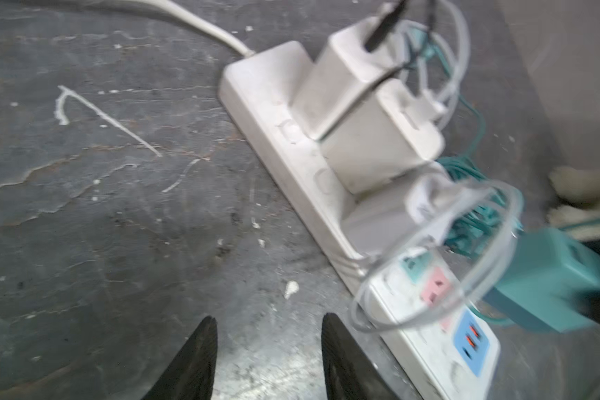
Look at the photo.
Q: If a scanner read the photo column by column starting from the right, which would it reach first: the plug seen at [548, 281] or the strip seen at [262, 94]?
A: The plug.
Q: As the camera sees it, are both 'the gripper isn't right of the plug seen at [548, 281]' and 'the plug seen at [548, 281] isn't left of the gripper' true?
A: Yes.
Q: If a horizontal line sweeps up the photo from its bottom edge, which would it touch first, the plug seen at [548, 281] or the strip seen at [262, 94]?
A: The plug.
